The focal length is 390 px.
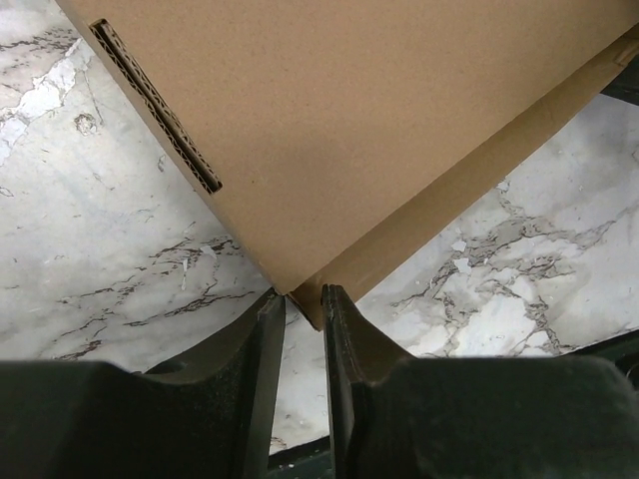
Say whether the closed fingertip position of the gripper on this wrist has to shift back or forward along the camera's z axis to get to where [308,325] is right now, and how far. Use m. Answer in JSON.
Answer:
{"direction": "forward", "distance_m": 0.022}

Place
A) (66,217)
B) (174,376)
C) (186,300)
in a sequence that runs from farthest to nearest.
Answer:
(186,300), (66,217), (174,376)

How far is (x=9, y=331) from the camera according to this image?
12.8 cm

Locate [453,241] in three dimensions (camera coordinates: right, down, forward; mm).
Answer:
(64, -1, 192)

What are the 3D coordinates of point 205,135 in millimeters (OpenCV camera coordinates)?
(-33, -30, 108)

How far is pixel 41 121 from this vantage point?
4.72 inches

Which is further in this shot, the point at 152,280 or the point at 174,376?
the point at 152,280

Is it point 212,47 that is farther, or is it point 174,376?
point 212,47

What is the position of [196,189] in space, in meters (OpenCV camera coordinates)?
(-0.044, -0.019, 0.136)

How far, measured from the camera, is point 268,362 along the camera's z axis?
0.337 ft

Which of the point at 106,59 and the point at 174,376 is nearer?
the point at 174,376

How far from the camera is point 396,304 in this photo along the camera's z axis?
187 mm

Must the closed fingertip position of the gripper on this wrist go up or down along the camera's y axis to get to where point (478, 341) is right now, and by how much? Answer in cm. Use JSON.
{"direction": "down", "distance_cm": 3.5}

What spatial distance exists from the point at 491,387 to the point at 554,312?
9.36 inches

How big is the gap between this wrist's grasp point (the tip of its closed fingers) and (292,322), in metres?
0.024

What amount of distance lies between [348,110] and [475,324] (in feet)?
0.467

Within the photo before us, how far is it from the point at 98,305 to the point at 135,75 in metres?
0.081

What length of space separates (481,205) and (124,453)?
189 millimetres

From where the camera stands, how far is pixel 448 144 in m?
0.139

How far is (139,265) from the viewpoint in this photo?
5.49 inches

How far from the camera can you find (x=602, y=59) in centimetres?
17.0

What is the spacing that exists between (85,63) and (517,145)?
6.50 inches

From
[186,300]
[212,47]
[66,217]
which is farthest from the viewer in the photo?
[186,300]

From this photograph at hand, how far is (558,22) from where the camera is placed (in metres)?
0.147

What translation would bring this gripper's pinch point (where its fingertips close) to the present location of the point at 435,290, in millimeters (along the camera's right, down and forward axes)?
(63, 4, 45)

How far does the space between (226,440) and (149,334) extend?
9.9 cm

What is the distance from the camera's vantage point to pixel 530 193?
205mm
